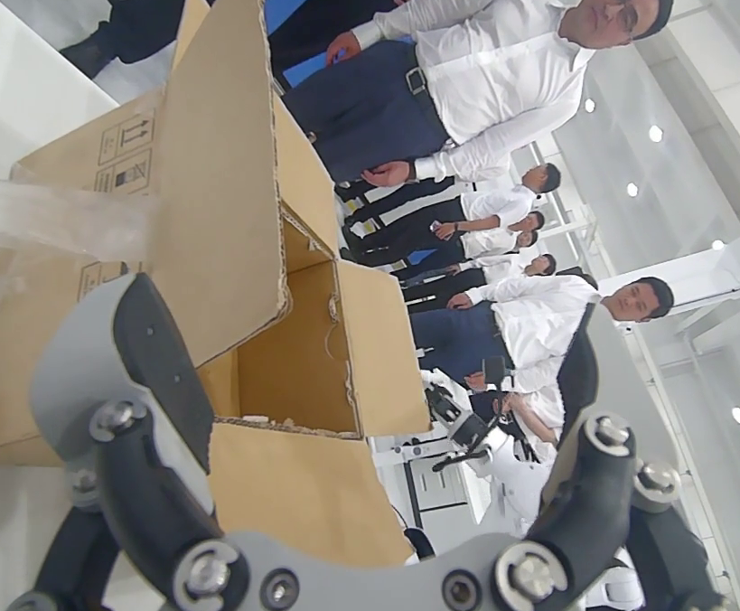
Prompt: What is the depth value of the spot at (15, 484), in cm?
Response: The camera is 28.7 cm from the spot at (15, 484).

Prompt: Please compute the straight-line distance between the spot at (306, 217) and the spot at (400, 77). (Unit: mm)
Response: Close to 901 mm.

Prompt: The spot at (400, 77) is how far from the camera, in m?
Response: Approximately 1.198 m.

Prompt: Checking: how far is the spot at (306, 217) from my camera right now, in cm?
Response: The camera is 50.2 cm from the spot at (306, 217).

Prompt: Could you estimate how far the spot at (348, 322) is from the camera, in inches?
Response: It's 21.1 in away.

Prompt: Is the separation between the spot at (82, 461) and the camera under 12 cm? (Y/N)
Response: Y

